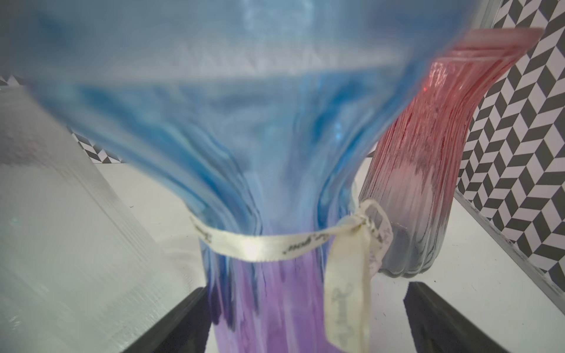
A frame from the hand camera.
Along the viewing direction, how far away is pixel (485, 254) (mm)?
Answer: Looks like 262 mm.
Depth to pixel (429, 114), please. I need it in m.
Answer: Looks like 0.149 m.
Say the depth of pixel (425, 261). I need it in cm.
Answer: Estimated at 21.0 cm.
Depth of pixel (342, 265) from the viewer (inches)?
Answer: 3.6 in.
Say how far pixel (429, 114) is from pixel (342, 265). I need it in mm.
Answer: Best guess: 130 mm.
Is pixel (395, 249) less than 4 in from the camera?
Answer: Nope.
